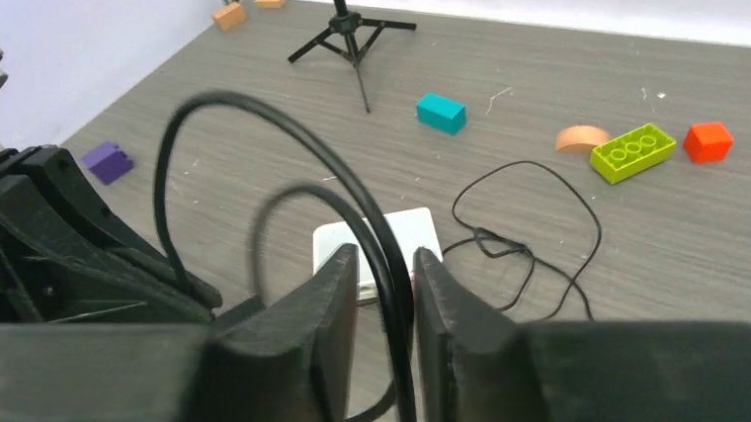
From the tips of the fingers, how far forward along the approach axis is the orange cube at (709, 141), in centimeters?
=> That'd be 19.5 centimeters.
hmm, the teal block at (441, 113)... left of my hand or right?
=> Right!
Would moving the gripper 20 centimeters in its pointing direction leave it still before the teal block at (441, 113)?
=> yep
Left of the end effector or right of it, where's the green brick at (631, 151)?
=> Right for the green brick at (631, 151).
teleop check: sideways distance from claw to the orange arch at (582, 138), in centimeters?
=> It's 18.6 centimeters right.
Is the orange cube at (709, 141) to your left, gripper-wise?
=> nope
